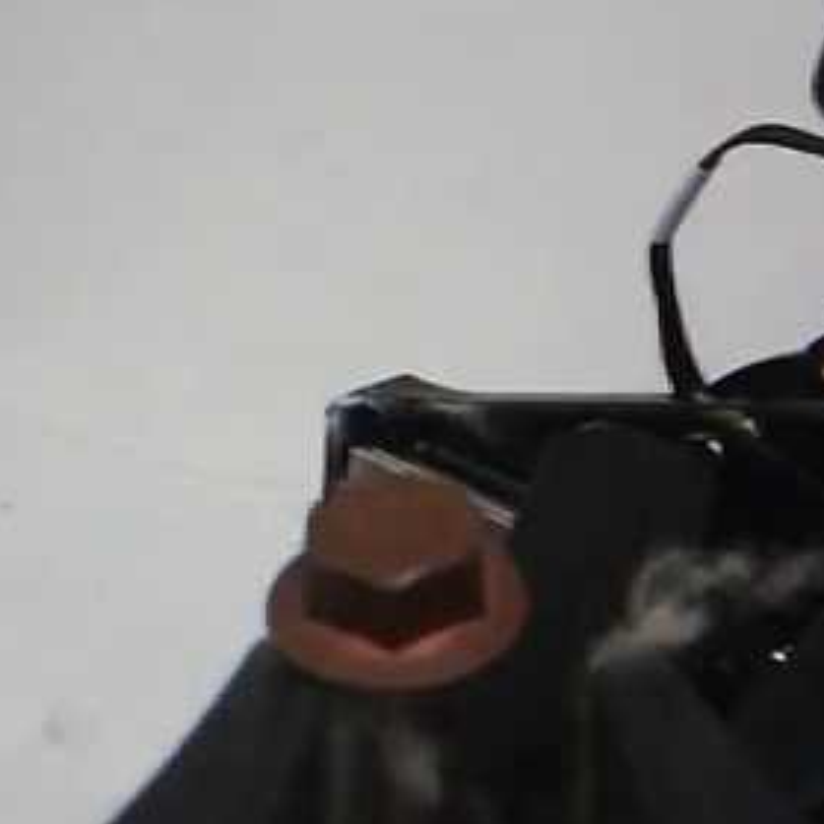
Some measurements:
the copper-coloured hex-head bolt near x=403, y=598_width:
2 centimetres
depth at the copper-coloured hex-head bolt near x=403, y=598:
10 centimetres
